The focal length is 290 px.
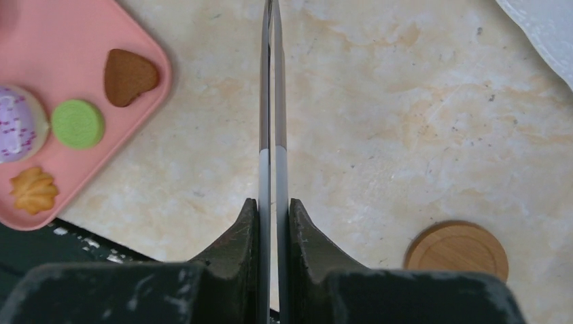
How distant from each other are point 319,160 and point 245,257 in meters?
0.191

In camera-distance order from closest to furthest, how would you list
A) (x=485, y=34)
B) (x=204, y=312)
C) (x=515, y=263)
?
(x=204, y=312), (x=485, y=34), (x=515, y=263)

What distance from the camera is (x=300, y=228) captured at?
0.332ft

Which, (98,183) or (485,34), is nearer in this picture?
(485,34)

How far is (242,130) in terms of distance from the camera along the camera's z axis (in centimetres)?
26.3

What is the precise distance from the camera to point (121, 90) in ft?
0.825

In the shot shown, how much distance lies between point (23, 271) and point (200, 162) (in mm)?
209

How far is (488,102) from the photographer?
9.82 inches

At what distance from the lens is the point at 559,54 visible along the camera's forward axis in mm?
227

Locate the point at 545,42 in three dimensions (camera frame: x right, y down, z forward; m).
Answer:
(0.201, -0.093, 0.226)

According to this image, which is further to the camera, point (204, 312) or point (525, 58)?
point (525, 58)

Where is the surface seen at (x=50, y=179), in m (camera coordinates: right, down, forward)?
(-0.219, 0.016, 0.270)

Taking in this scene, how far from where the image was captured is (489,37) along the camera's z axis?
0.798ft

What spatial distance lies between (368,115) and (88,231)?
0.287 metres

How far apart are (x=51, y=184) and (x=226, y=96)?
185mm

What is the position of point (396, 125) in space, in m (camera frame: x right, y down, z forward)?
(0.096, -0.032, 0.256)

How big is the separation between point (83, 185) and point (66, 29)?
0.138 m

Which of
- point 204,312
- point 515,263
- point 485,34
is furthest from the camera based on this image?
point 515,263

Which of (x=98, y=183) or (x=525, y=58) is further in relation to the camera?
(x=98, y=183)

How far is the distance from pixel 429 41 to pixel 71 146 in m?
0.327

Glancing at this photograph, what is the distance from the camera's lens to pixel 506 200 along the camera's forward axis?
25.8cm

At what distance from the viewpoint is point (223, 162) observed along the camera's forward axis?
267 mm

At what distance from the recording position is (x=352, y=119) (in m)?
0.257
